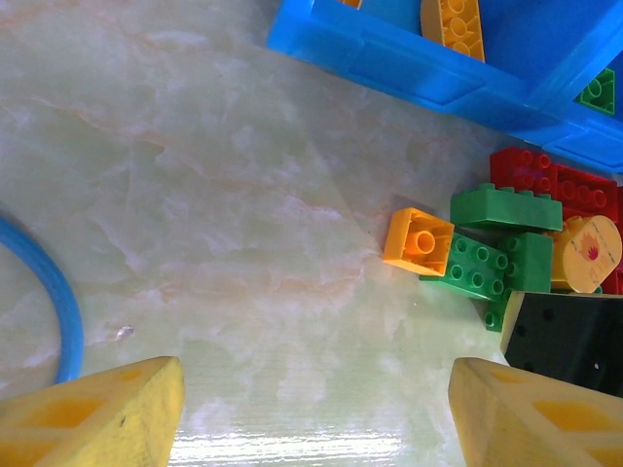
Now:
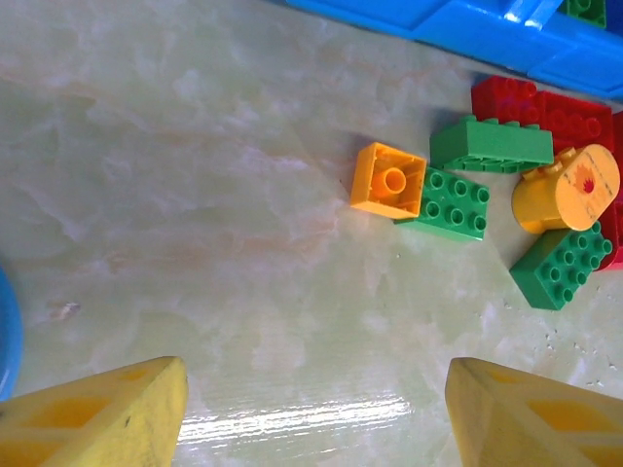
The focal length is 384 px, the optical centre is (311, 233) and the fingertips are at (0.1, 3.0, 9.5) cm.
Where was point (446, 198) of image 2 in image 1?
[469, 262]
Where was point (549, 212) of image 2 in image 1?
[556, 274]
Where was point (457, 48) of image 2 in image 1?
[479, 120]
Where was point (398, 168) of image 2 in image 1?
[429, 231]
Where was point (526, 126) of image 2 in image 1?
[539, 196]
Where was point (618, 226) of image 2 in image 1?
[619, 290]
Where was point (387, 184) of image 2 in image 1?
[419, 245]
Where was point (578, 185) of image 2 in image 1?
[584, 252]
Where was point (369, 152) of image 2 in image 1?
[405, 214]
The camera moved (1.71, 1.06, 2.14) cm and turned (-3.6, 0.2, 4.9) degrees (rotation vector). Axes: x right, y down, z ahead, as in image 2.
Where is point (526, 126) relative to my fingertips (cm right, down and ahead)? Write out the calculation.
Match in image 1: (539, 196)
Lens distortion: small
Without the rotation = (539, 196) rotated by (3.6, -0.2, -4.9) degrees = (534, 152)
Parallax in y = 152 - 126 = 26 px
Pixels from centre = 152 - 233 = -81 px
Depth = (focal length * move down - pixels from centre * move ahead) / parallax = (384 * 1.06 - (-81) * 2.14) / 26 = (407.04 - (-173.34)) / 26 = 580.38 / 26 = 22.3 cm
Right of the camera = (x - centre x) * depth / focal length = (526 - 311) * 22.3 / 384 = 12.5 cm
Down from the camera = (y - centre y) * depth / focal length = (126 - 233) * 22.3 / 384 = -6.2 cm
Offset = (right, down, depth) - fingertips = (12.5, -6.2, 22.3) - (0.1, 3.0, 9.5) = (12.4, -9.2, 12.8) cm
Between the fingers? no
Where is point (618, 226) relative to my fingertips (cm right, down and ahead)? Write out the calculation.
Match in image 1: (619, 290)
Lens distortion: small, but the point shifts too little to triangulate reliably
Depth by eye ~ 25.5 cm
Right of the camera ~ 20.7 cm
Down from the camera ~ -0.5 cm
Offset = (right, down, depth) - fingertips = (20.7, -0.5, 25.5) - (0.1, 3.0, 9.5) = (20.6, -3.5, 16.0) cm
Between the fingers? no
